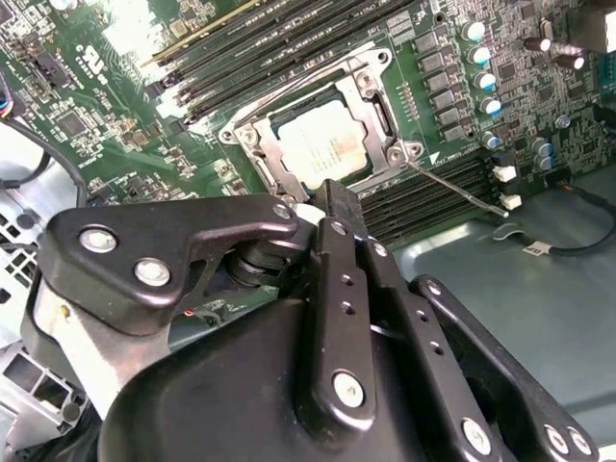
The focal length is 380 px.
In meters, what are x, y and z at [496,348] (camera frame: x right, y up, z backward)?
(0.050, -0.032, -0.100)

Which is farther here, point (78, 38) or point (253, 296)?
point (253, 296)

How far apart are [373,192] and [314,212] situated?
110 millimetres

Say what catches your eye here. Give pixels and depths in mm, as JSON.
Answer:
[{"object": "cpu", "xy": [321, 144], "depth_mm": 212}, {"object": "socket", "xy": [385, 120], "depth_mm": 211}]

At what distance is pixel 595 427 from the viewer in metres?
0.138

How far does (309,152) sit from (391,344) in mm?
145

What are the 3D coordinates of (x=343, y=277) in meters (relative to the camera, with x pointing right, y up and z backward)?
(0.009, -0.012, -0.093)

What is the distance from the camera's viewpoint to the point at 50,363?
3.22 inches

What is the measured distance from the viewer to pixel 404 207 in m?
0.242

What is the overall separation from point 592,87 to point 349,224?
177 millimetres

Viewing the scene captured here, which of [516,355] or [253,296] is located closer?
[516,355]

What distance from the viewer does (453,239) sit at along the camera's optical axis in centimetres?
25.1

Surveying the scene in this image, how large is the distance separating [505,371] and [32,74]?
0.812 ft

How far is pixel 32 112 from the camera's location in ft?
0.681

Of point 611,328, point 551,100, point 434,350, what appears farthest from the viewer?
point 551,100

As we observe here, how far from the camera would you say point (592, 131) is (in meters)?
0.220

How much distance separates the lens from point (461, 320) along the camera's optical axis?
106mm

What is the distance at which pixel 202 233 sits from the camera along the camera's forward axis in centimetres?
8.8
